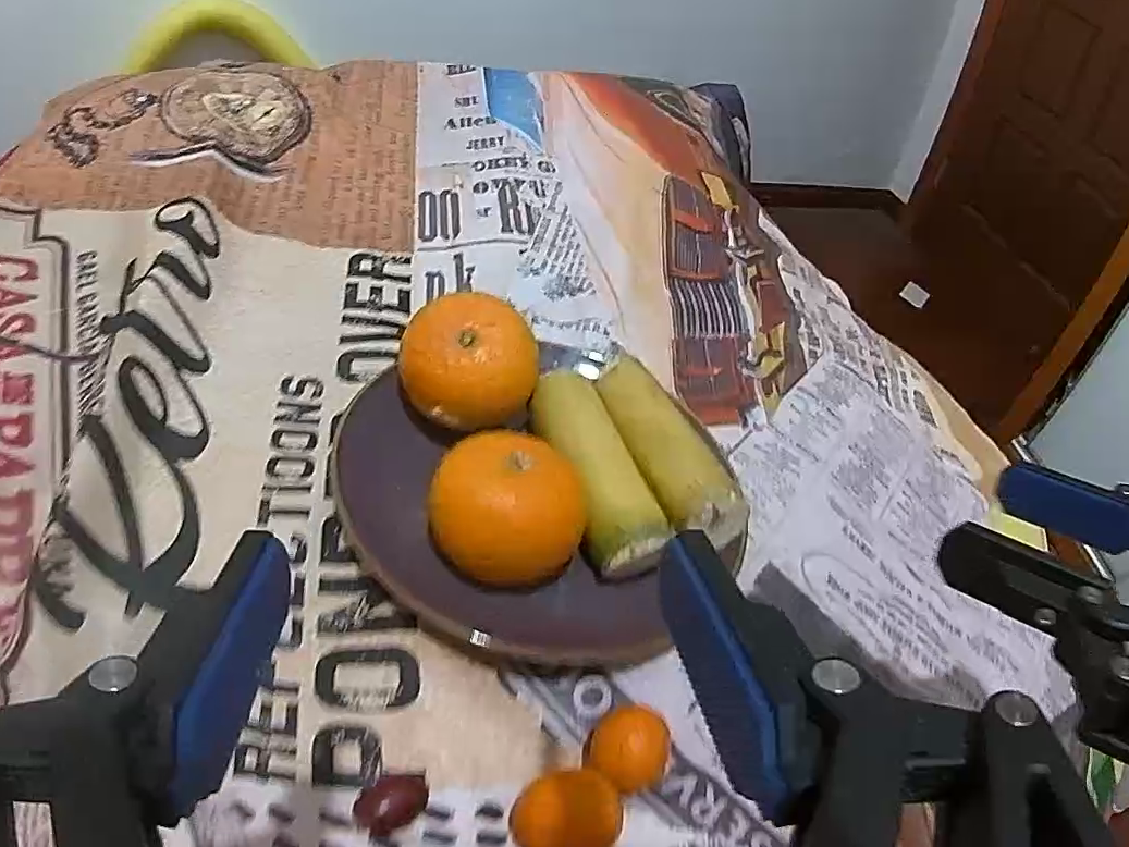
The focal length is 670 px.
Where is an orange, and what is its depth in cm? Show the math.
Position in the image: (503, 500)
Endpoints: (427, 508), (585, 508)
Size in pixels = 585 - 427 = 158 px
Real size ≈ 6.2 cm
Depth = focal length * real size / size in pixels = 670 * 6.2 / 158 = 26.3 cm
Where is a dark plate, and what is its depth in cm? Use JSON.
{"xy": [388, 450], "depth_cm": 30.3}
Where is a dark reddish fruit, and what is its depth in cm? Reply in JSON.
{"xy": [394, 799], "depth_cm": 19.0}
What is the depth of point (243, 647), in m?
0.08
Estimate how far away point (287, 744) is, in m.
0.21
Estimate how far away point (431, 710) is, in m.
0.23
